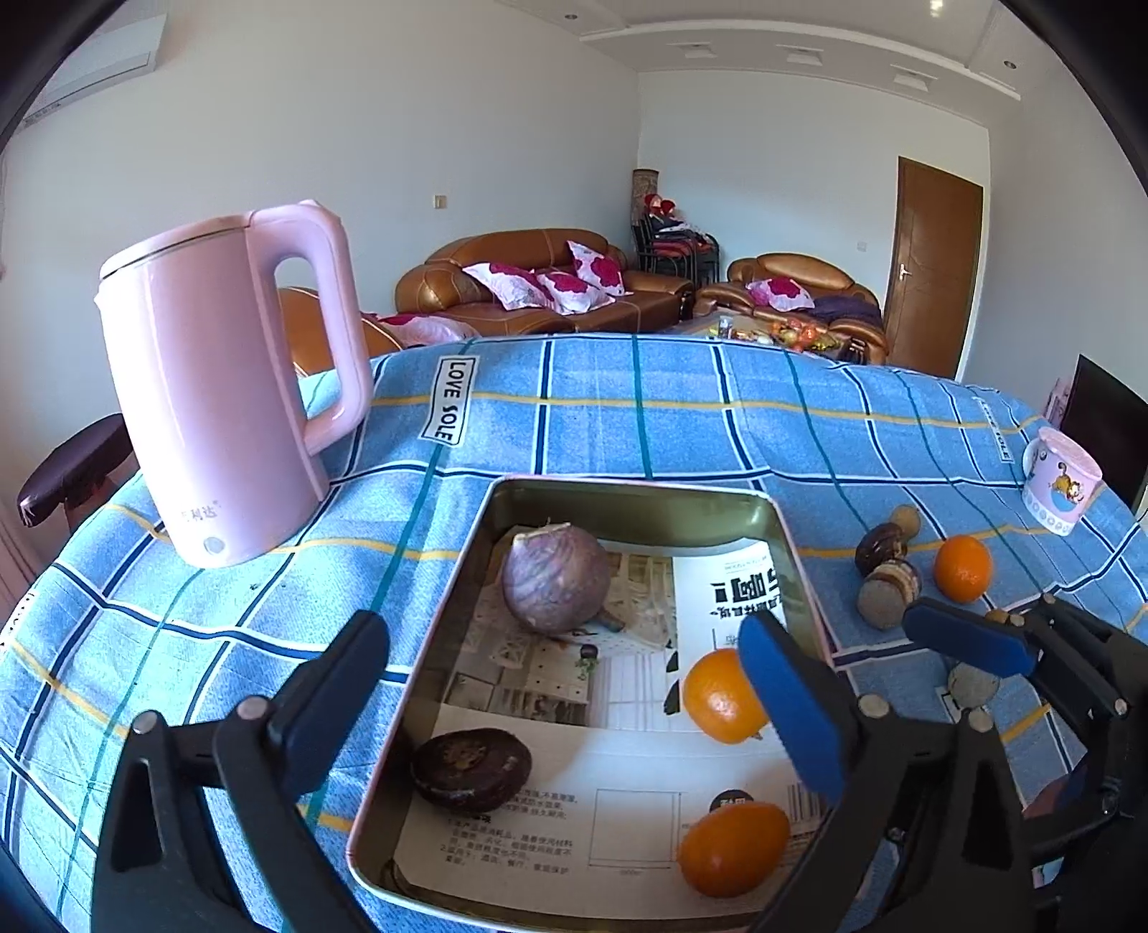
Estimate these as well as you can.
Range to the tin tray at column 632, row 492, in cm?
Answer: Around 23 centimetres.
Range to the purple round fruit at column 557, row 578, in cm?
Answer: Around 19 centimetres.
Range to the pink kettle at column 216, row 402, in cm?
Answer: Around 20 centimetres.
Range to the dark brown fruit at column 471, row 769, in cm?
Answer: Around 12 centimetres.
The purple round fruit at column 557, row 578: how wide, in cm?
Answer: Around 5 centimetres.
